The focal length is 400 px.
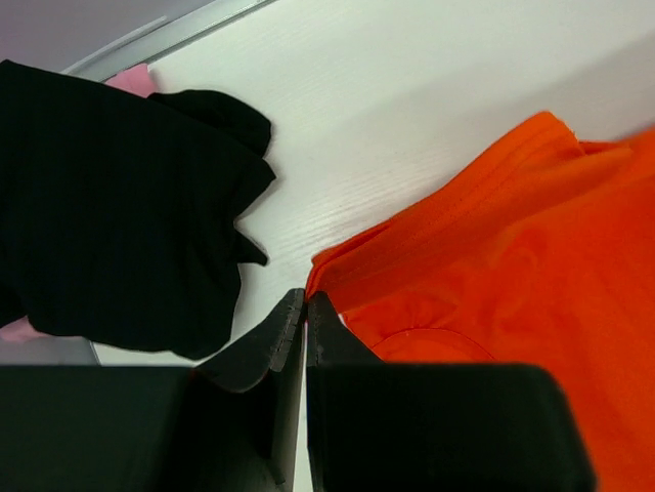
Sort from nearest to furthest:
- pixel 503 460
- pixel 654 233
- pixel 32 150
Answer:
pixel 503 460
pixel 32 150
pixel 654 233

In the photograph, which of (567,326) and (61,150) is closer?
(61,150)

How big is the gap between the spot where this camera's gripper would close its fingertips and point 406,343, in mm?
199

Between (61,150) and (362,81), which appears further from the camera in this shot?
(362,81)

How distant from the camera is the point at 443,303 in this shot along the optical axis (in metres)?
0.324

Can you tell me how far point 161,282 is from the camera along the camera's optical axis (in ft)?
0.979

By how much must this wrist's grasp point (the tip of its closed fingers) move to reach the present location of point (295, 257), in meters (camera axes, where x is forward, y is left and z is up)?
(0.203, 0.019, 0.012)

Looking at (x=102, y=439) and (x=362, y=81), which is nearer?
(x=102, y=439)

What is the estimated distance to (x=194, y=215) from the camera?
0.306 m

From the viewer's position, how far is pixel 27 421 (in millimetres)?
31

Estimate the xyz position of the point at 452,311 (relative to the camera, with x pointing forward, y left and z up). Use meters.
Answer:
(0.325, -0.105, -0.048)

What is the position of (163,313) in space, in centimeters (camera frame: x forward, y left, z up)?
(30.4, 12.2, -4.6)

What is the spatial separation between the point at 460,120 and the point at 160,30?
0.919 feet

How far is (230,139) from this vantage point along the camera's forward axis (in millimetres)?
314

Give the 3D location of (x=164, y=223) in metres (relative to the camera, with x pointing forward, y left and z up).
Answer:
(0.295, 0.118, 0.021)

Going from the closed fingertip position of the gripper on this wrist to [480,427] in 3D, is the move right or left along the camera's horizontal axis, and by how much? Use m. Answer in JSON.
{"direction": "right", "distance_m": 0.018}

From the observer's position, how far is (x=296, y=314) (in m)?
0.116

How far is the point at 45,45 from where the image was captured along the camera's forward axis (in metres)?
0.342

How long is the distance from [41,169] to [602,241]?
0.415 m

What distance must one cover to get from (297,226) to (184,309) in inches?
4.56

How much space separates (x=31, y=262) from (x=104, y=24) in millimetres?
216

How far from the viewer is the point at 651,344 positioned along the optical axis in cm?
30.3

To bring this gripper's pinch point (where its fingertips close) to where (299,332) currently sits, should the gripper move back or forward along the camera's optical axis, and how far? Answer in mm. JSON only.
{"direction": "back", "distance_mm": 48}

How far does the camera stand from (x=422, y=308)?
12.71 inches

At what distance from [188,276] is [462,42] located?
0.288m

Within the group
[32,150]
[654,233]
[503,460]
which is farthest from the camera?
[654,233]

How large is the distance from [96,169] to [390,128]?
0.227 m
